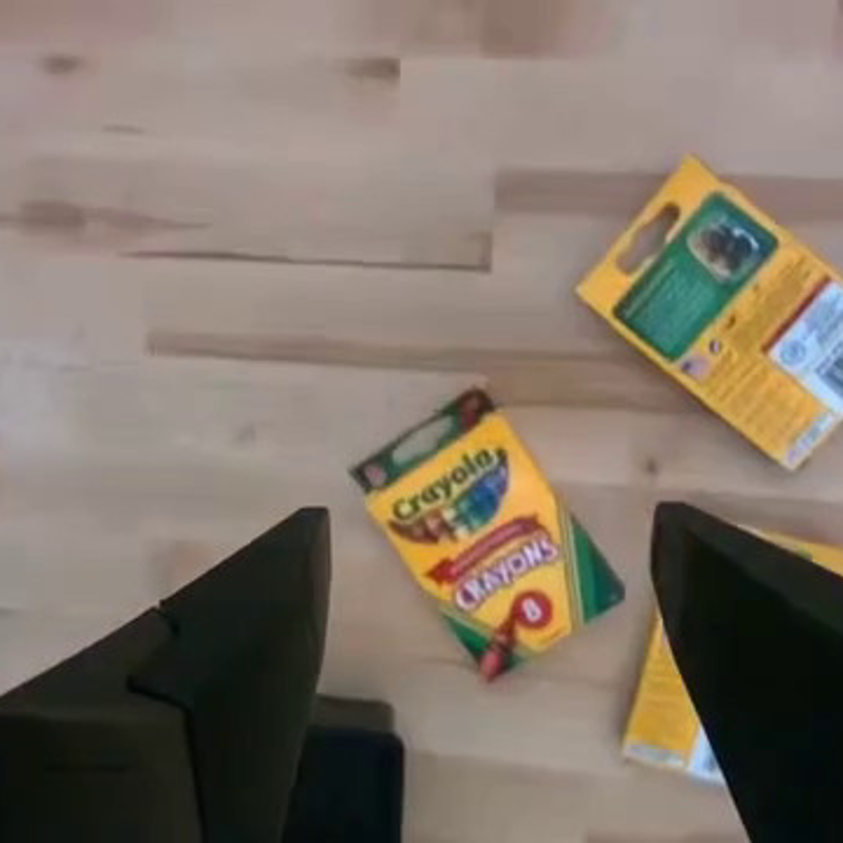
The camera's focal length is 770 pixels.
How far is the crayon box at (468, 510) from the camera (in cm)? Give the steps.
True size ≈ 11.1 cm
Opposite edges: (410, 429), (559, 637)
Size in the image = √((559 − 410)² + (637 − 429)²) = 256 px
Depth = focal length × true size ÷ size in the image = 770 × 11.1 ÷ 256 = 33.4 cm
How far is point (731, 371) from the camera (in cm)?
30.8
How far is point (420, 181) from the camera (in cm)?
32.6
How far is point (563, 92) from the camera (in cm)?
31.3
